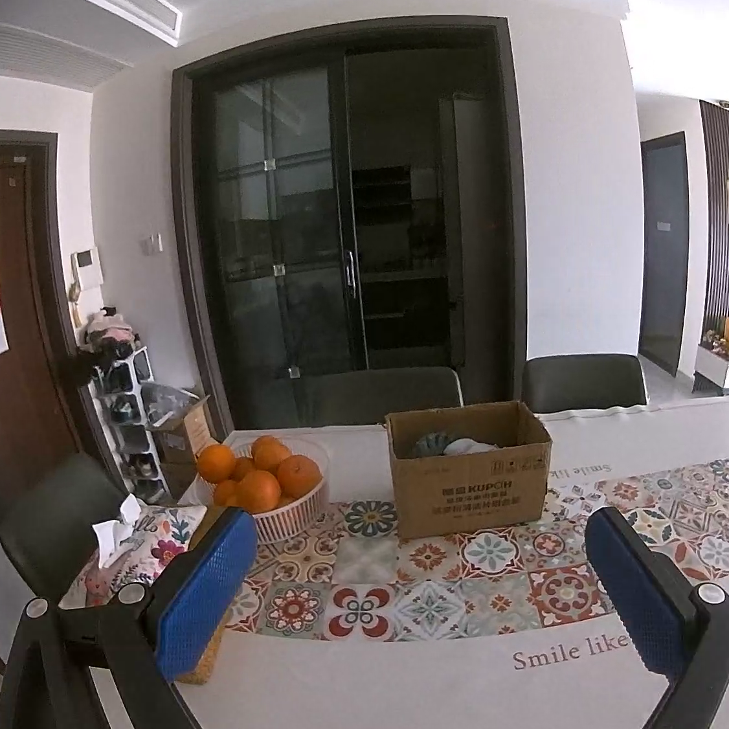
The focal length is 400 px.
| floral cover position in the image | (x=147, y=540) |
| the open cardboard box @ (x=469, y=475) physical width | 23 cm |
